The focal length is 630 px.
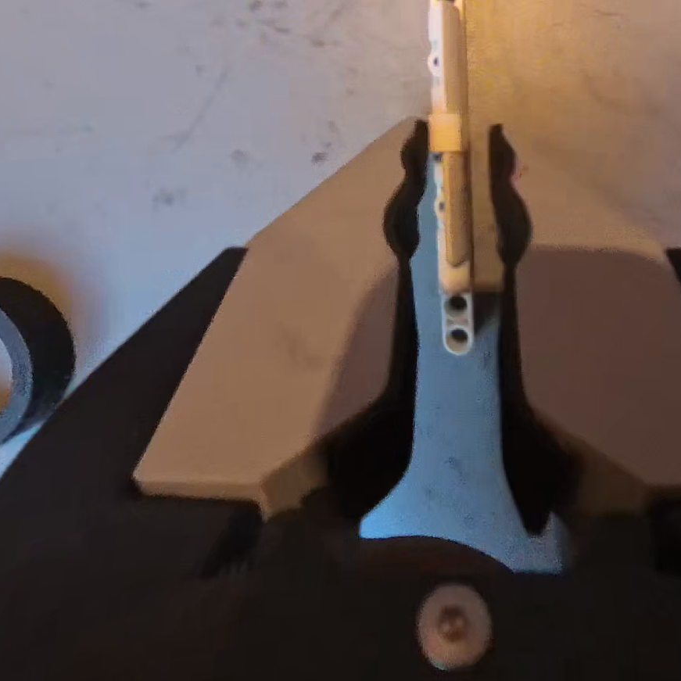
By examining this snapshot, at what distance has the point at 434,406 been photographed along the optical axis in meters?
0.166

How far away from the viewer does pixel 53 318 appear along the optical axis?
18.2 centimetres

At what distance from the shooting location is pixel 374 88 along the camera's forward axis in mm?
147

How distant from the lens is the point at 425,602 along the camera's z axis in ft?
0.190

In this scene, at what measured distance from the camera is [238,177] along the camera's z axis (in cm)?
16.3

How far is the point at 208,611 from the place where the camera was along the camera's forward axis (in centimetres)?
6.0

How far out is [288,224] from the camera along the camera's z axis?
10.2 centimetres

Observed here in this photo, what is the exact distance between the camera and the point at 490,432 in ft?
0.538

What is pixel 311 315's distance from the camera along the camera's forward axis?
0.286 feet
